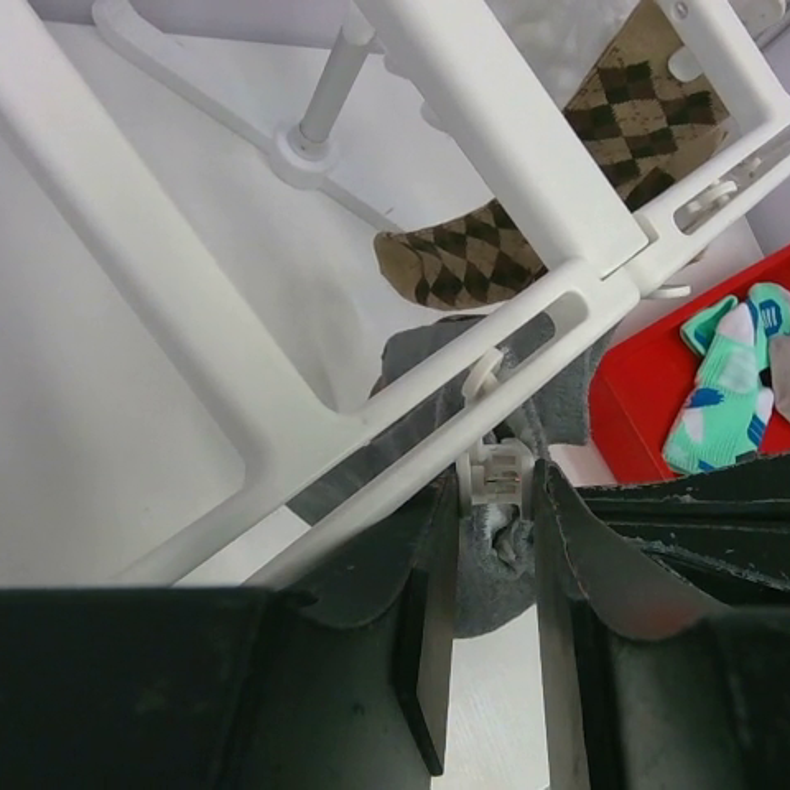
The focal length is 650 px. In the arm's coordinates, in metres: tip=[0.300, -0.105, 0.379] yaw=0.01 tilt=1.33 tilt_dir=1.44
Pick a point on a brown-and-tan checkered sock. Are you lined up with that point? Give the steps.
Brown-and-tan checkered sock: pixel (649, 127)
Going straight down, the gripper lands at: (494, 478)
Error right in the image ≈ 0.053 m
Error up in the image ≈ 0.128 m
Image right, in the arm's axes = (cos(yaw), sin(yaw)) = (cos(0.01), sin(0.01)) = (1.000, 0.010)
Image up, in the arm's axes = (-sin(yaw), cos(yaw)) = (-0.010, 1.000)
Move = error right * image right + error up * image up = 0.053 * (1.000, 0.010) + 0.128 * (-0.010, 1.000) = (0.052, 0.129) m
New position = tip + move = (0.300, -0.105) + (0.052, 0.129) = (0.352, 0.024) m
Length of the move = sqrt(0.052^2 + 0.129^2) = 0.139 m
Lined up (within 0.02 m)? 0.139 >= 0.02, so no
